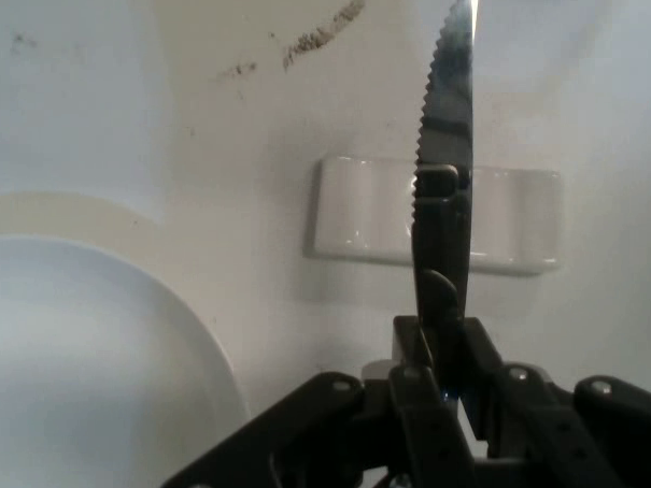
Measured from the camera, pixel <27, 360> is twenty-eight centimetres away.
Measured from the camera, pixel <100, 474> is twenty-eight centimetres away.
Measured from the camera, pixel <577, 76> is thirty centimetres away.
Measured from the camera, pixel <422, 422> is eleven centimetres away.
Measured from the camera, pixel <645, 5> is thirty centimetres away.
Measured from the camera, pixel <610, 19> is thirty centimetres away.
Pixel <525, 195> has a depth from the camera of twenty-eight centimetres.
